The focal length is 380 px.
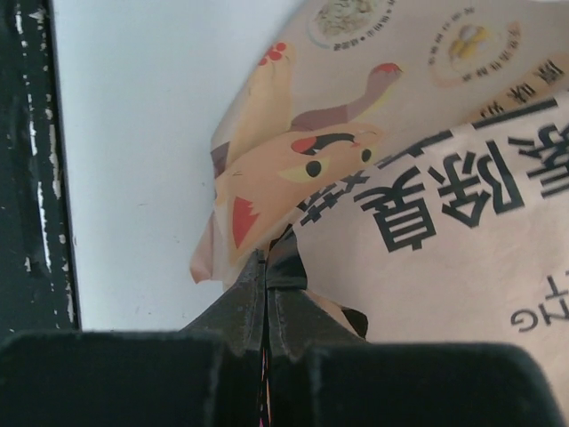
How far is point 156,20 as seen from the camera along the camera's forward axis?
20.6cm

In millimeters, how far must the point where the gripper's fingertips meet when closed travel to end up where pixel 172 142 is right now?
122

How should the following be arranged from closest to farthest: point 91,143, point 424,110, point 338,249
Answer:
point 338,249
point 424,110
point 91,143

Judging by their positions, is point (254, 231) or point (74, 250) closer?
point (254, 231)

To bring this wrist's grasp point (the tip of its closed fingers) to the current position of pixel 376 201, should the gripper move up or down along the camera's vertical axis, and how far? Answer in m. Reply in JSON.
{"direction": "up", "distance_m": 0.021}

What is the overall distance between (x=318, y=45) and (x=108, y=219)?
158 mm

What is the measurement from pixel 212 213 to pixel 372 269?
0.17 m

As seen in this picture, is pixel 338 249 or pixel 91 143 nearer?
pixel 338 249

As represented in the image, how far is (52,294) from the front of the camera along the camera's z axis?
0.714 ft

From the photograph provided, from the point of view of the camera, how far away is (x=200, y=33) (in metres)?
0.22

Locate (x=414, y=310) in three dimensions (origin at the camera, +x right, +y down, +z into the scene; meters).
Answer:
(0.037, 0.027, 0.110)

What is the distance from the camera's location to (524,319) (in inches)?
4.17

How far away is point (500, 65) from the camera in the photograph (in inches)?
6.39

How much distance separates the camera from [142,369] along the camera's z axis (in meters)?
0.03

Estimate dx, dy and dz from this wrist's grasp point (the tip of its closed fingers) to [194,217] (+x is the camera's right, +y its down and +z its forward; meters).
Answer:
(-0.055, -0.014, 0.113)

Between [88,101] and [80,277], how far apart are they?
104 mm

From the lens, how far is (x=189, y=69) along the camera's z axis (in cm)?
22.7

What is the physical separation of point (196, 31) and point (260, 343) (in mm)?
205

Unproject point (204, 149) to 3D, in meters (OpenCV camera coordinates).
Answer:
(-0.053, -0.042, 0.249)

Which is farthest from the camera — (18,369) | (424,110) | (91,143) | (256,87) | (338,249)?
(256,87)

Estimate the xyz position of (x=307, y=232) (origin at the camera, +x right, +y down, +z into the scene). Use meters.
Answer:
(0.007, 0.006, 0.122)

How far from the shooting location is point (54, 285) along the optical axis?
216 mm

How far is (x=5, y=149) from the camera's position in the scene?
0.596 ft

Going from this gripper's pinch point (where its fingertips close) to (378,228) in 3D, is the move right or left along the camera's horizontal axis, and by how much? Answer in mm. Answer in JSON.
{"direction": "right", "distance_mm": 36}

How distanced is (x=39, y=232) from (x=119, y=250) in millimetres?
47

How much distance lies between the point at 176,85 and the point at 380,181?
0.15 m

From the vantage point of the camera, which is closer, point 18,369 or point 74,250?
point 18,369
